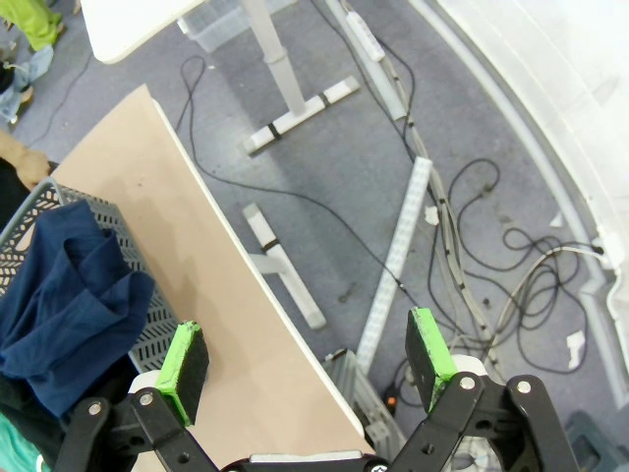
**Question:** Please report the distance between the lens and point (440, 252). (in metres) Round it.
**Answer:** ~1.24 metres.

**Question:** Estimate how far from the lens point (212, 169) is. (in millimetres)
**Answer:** ~1363 millimetres.

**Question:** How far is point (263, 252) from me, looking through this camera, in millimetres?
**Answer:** ~1316 millimetres.

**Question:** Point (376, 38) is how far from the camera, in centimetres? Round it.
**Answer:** ~131 centimetres.

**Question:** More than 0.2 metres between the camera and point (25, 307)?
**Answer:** Yep.

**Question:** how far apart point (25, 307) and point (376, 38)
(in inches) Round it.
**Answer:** ~59 inches.

